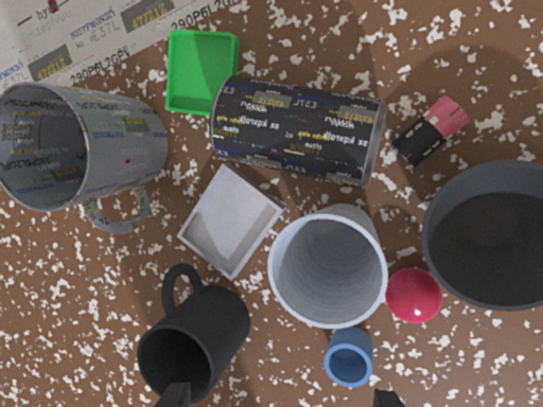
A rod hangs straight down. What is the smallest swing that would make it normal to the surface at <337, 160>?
Roughly 23 deg
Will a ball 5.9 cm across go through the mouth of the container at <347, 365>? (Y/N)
N
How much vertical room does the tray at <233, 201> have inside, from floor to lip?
Roughly 0.9 cm
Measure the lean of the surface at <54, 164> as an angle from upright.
Roughly 2 deg
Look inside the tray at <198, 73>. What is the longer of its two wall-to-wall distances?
Roughly 6.4 cm
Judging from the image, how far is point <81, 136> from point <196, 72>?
Roughly 13.1 cm
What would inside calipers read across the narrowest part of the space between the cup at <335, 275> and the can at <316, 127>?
Roughly 1.7 cm
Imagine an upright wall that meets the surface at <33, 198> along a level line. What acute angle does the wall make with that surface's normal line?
Roughly 89 deg
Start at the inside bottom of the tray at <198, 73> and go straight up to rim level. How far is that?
Roughly 0.8 cm
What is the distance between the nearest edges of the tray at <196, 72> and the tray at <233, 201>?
Roughly 4.0 cm
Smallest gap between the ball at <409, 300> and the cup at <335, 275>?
Roughly 1.9 cm
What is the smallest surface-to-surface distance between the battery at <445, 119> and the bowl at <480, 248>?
Roughly 2.7 cm
